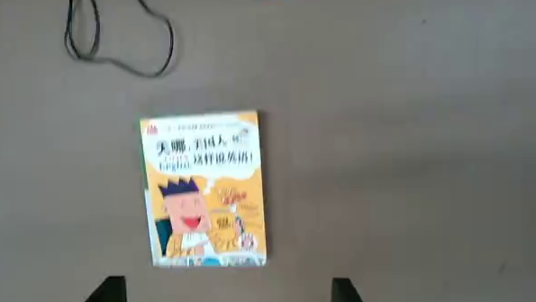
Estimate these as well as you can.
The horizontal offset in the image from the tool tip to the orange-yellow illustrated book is 6.6 cm left.
